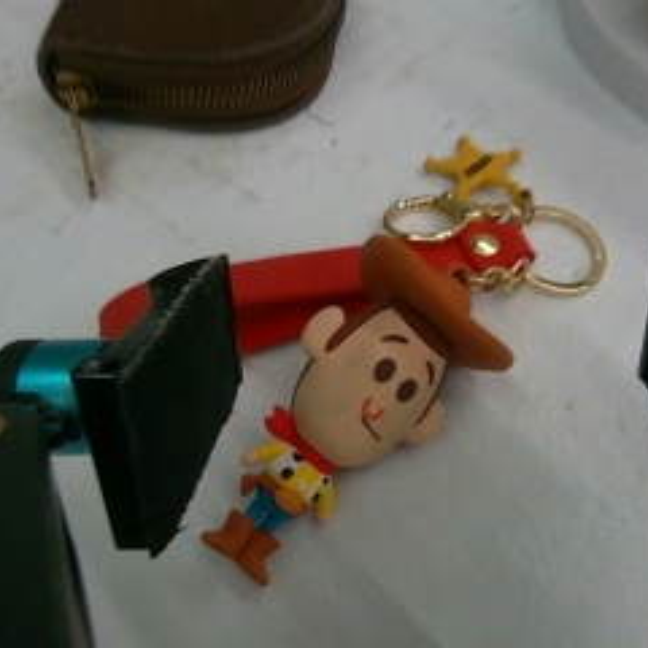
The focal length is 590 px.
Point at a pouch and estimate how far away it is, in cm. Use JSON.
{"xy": [217, 63], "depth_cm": 16.5}
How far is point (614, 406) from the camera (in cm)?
14.0
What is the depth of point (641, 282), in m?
0.16
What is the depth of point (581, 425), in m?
0.14
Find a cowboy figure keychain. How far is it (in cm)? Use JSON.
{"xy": [371, 301], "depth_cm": 13.2}
